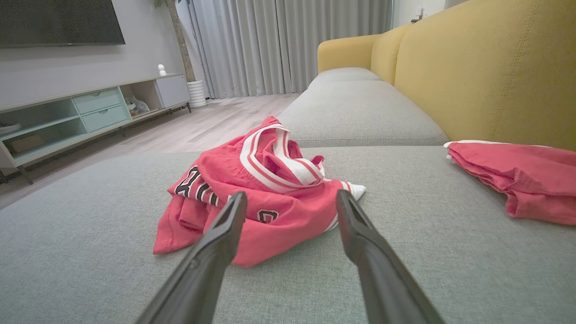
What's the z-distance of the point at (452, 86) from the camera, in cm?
64.7 cm
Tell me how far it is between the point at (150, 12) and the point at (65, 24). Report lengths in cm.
119.8 cm
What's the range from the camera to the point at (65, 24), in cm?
173.4 cm
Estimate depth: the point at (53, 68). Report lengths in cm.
175.0 cm
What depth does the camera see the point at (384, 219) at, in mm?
238 mm
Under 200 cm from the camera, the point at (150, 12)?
nope
